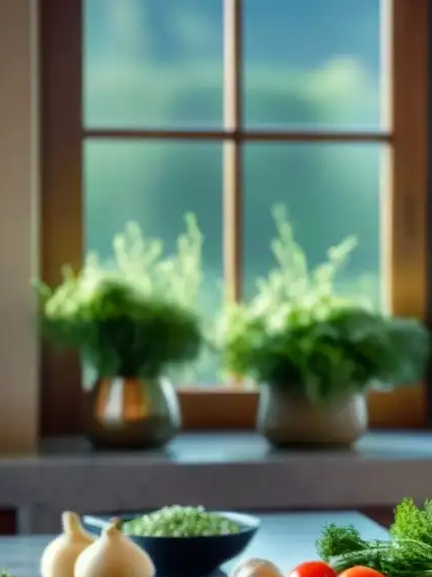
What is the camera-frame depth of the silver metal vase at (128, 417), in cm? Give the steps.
Opposite edges: (86, 415), (181, 415)
Real size across the view ≈ 15.5 cm
Size in the image = 181 − 86 = 95 px
Focal length ≈ 2650 px
Distance from the camera = focal length × real size ÷ size in the image = 2650 × 15.5 ÷ 95 = 432.4 cm
